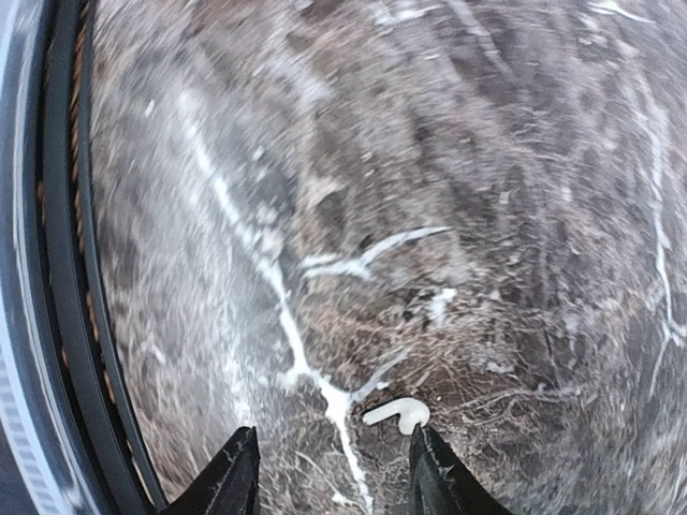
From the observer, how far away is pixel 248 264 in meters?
0.172

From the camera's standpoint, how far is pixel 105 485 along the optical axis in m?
0.170

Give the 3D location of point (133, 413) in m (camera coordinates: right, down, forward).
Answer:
(-0.110, 0.086, 0.170)

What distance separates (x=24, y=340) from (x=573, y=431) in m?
0.336

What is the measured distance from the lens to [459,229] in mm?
171

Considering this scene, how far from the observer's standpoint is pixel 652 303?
16.9 cm

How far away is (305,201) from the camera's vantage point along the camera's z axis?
0.172 m

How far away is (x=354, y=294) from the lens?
17.1cm

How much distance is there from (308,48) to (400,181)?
0.288 feet

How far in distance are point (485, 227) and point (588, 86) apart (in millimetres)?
123

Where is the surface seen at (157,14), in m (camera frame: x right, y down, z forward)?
(-0.109, -0.152, 0.176)

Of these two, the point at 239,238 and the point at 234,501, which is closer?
the point at 234,501

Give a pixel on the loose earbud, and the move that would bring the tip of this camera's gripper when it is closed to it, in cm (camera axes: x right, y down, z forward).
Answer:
(397, 412), offset (3.1, 2.2, 7.1)

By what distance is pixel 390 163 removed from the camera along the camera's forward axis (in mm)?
172

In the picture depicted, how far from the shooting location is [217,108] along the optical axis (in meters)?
0.174

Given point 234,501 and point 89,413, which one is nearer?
point 234,501

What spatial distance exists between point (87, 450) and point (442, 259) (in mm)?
234
